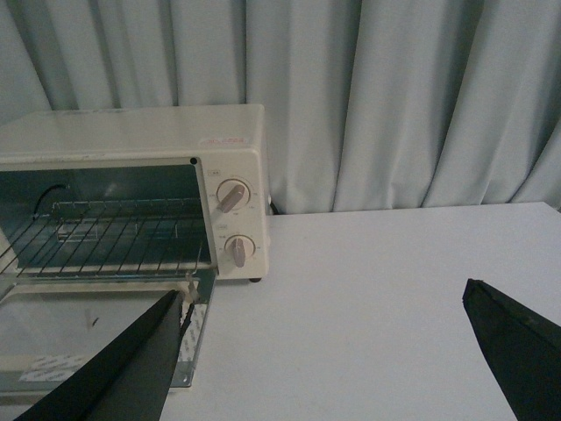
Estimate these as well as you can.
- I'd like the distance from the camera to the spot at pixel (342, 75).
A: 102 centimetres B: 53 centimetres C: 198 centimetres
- B
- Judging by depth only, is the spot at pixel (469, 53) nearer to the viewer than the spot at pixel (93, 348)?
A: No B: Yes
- A
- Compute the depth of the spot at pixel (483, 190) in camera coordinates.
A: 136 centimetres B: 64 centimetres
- B
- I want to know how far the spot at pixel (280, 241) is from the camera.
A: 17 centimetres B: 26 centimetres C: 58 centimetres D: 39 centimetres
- C
